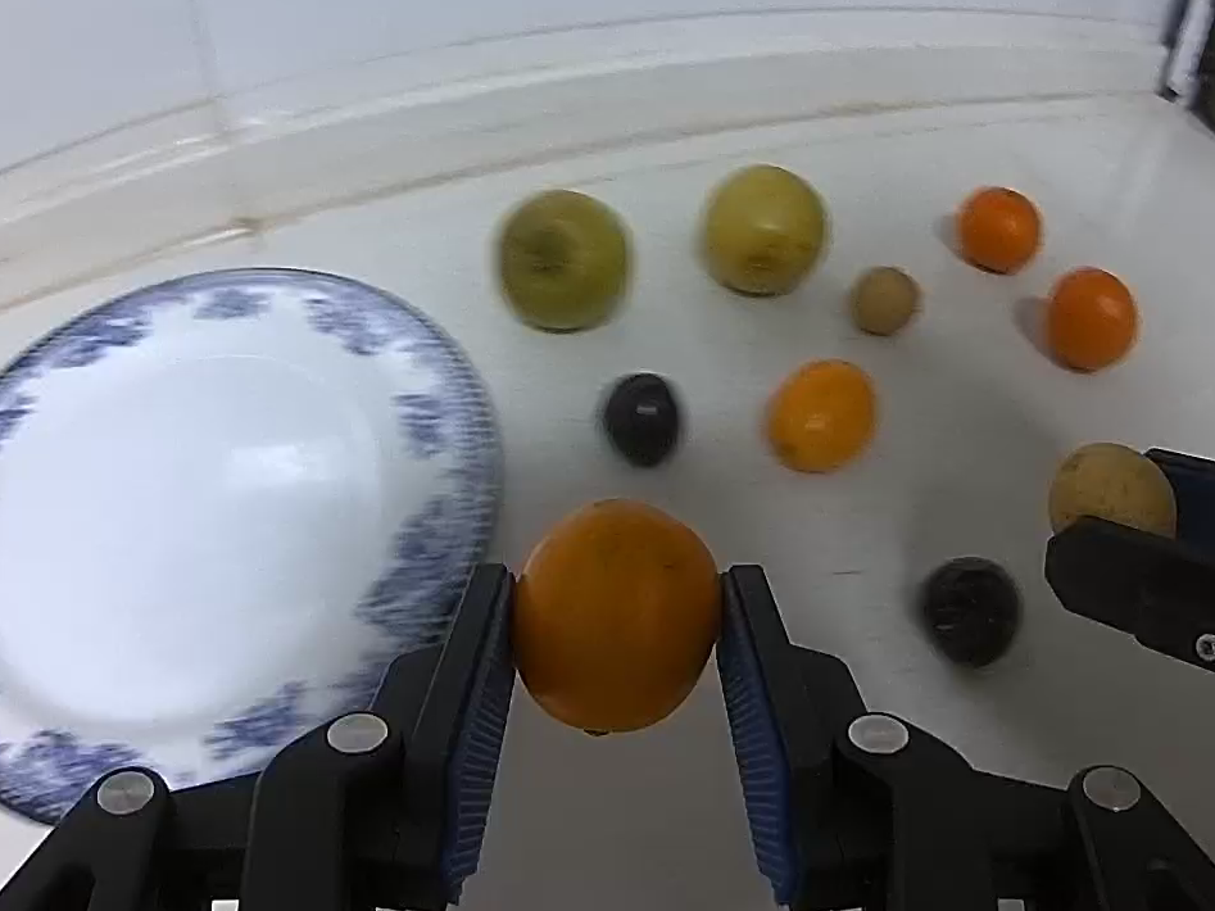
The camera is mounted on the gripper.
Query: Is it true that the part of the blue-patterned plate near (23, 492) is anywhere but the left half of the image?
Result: no
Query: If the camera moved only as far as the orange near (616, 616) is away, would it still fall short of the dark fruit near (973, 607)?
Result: yes
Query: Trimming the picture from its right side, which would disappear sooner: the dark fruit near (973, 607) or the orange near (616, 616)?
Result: the dark fruit
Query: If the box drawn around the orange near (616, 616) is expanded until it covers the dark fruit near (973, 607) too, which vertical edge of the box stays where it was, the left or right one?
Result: left
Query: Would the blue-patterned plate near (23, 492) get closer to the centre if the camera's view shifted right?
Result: no
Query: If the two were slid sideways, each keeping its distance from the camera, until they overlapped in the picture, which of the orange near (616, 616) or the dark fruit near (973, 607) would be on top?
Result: the orange
